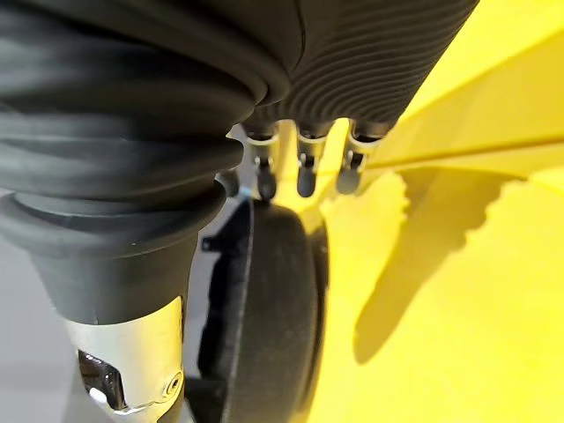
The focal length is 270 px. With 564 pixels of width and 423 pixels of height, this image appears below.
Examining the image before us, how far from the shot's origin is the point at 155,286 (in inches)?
3.01

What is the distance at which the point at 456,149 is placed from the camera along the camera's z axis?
17.3 cm

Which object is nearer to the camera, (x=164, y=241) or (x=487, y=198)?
(x=164, y=241)

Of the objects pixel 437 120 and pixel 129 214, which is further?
pixel 437 120

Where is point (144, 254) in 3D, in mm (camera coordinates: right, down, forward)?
(-34, 8, 68)

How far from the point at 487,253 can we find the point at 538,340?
4.6 centimetres

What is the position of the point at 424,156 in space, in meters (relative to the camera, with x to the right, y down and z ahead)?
(0.109, -0.048, 0.194)

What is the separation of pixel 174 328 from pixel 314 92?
9.4cm

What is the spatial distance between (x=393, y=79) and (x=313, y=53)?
1.26 inches

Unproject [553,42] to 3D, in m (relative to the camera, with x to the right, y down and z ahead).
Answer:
(0.143, -0.092, 0.130)

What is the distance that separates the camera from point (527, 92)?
0.139 m

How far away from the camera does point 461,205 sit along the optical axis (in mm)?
165

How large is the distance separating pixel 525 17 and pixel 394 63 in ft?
0.457

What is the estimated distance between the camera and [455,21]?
70 mm

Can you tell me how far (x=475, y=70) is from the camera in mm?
167

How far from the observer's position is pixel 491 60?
0.158 meters

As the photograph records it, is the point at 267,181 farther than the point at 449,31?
Yes

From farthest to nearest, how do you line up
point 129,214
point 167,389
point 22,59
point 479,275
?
point 479,275 → point 167,389 → point 129,214 → point 22,59

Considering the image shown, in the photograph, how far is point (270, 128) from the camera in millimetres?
126

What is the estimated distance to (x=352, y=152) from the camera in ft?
0.471

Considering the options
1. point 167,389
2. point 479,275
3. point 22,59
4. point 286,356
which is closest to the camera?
point 22,59

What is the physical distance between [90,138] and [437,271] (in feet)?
0.615
